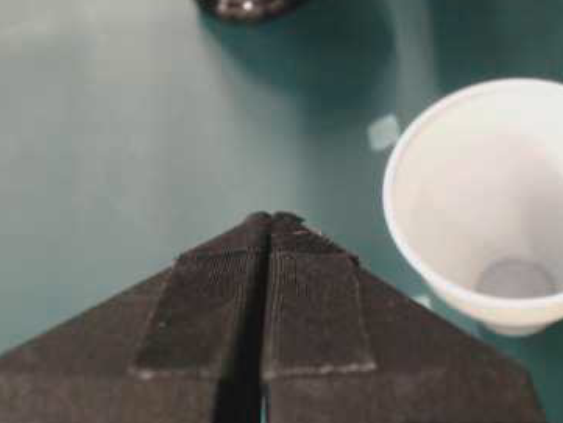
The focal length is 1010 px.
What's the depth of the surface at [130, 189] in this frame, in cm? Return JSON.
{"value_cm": 40.9}
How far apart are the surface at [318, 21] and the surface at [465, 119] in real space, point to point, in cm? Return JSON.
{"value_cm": 12.5}
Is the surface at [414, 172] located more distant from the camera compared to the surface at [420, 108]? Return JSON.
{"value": false}
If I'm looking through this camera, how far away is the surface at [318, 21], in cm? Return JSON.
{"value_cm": 43.6}
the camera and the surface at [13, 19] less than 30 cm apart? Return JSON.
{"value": false}
